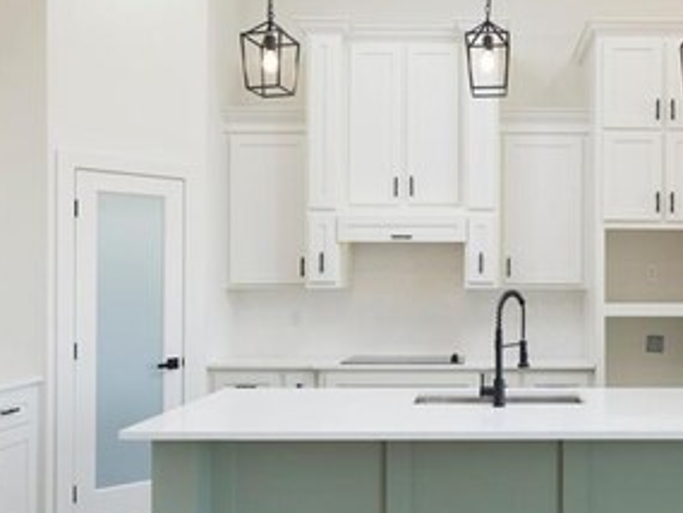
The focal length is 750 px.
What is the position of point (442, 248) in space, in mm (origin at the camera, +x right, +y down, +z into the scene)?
(726, -57, 5273)

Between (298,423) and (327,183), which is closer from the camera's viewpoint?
(298,423)

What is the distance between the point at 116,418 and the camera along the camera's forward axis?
469cm

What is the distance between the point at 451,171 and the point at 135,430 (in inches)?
113

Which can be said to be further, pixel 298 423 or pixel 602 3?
pixel 602 3

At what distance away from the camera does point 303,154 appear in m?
5.25

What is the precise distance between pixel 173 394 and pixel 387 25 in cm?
279

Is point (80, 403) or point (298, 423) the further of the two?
point (80, 403)

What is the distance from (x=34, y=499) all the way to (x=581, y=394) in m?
3.05

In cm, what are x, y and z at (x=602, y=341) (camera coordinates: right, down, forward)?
(166, 54, 455)

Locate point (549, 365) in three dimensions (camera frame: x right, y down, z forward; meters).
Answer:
(1.32, 0.69, 4.57)

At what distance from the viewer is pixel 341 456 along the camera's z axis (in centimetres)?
287

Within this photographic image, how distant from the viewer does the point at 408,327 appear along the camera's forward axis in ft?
17.5

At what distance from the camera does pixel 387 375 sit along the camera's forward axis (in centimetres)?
487

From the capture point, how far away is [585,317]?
494 centimetres

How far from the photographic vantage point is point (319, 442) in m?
2.84

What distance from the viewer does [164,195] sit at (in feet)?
16.2

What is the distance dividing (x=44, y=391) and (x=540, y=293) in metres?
3.11

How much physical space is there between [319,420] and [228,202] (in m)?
2.87

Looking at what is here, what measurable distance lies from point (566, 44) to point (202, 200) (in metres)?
2.73

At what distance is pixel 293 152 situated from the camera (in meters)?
5.28
